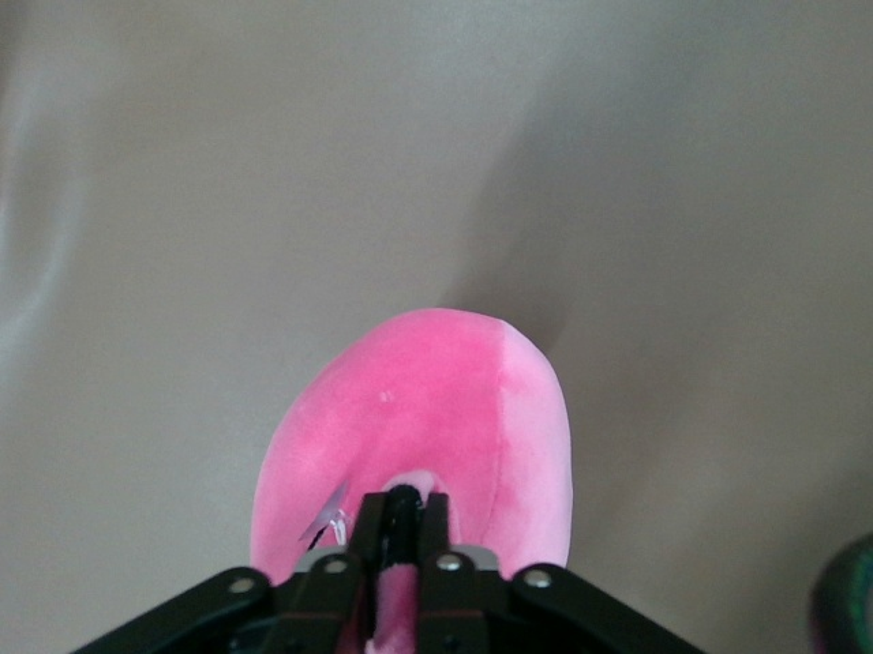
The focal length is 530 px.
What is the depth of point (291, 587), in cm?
11.6
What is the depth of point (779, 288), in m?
0.51
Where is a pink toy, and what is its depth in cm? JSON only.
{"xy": [444, 402], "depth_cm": 18.1}
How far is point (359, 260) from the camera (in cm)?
52.6
